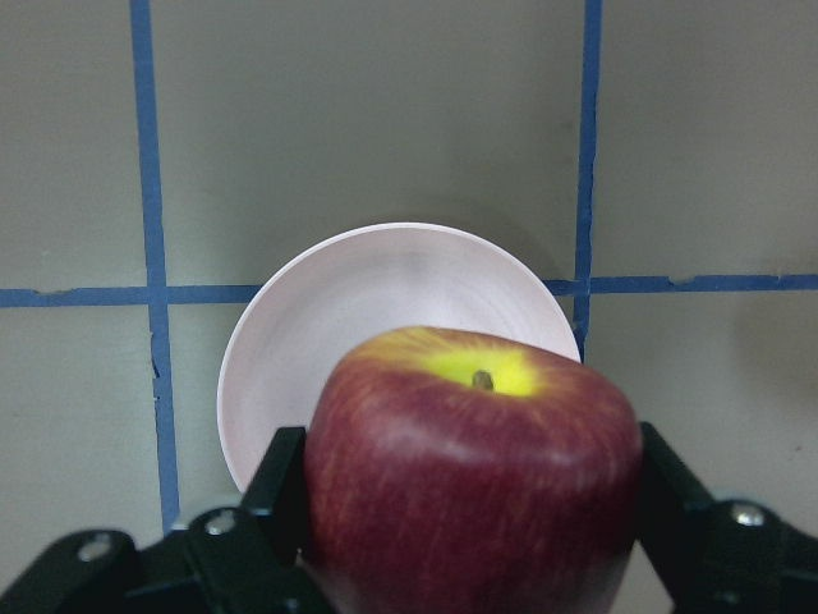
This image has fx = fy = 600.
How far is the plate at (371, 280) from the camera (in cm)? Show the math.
Physical size ~ 17.2 cm
Opposite edges: (217, 391), (528, 270)
Size in the image = sqrt((528 - 217)**2 + (391 - 270)**2) = 334 px
Depth = focal length * physical size / size in the image = 600 * 17.2 / 334 = 30.9 cm
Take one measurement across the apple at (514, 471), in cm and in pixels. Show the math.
Physical size ~ 6.8 cm
Opposite edges: (304, 469), (638, 473)
Size in the image = sqrt((638 - 304)**2 + (473 - 469)**2) = 334 px
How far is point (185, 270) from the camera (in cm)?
32.2
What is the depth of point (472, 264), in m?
0.32
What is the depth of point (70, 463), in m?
0.33
